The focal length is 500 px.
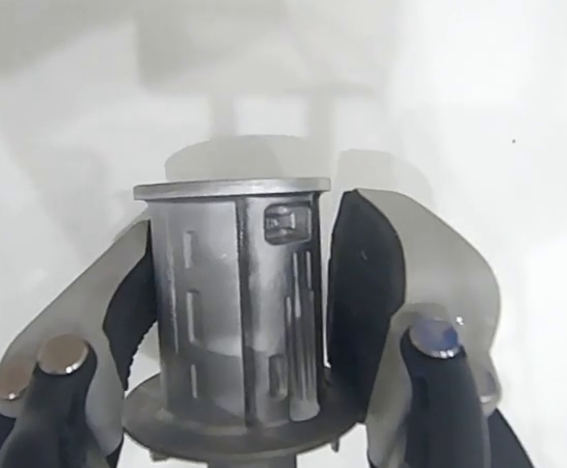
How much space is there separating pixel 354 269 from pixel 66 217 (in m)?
0.09

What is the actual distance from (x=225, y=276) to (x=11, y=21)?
0.10 meters

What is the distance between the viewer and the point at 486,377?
0.258ft

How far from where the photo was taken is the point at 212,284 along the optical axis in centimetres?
9.0

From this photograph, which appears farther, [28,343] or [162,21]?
[162,21]

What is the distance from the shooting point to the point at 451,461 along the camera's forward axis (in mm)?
68

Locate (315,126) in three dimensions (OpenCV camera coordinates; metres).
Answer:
(0.008, -0.029, 0.135)

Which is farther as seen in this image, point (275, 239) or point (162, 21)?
point (162, 21)

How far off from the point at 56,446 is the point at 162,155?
0.09 meters

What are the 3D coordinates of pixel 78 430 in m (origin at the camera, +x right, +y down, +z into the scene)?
(-0.030, 0.028, 0.074)

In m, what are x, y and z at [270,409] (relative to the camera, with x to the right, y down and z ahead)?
(-0.003, 0.031, 0.091)

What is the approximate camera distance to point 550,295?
0.483ft

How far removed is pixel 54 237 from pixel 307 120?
0.262 feet

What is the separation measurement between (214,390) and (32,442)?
0.03m

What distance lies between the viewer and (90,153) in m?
0.14

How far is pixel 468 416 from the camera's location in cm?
7.1

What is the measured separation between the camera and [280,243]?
8.9 cm

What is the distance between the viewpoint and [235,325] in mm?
90

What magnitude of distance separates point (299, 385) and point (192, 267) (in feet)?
0.09

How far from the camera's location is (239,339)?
0.09m
